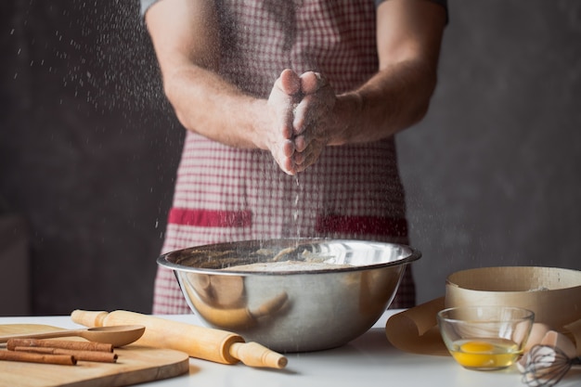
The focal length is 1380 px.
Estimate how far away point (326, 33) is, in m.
2.590
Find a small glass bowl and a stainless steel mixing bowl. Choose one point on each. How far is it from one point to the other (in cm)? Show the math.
Small glass bowl: at (485, 335), depth ~ 171.0 cm
Stainless steel mixing bowl: at (292, 290), depth ~ 176.3 cm
Offset across the image ~ 24.5 cm
Depth offset = 176.3 - 171.0 = 5.3 cm
Distance = sqrt(offset across the image**2 + depth offset**2) = sqrt(24.5**2 + 5.3**2) = 25.1 cm
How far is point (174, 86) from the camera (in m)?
2.545
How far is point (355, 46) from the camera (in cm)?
265.1
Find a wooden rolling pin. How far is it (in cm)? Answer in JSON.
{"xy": [187, 338], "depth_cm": 179.5}
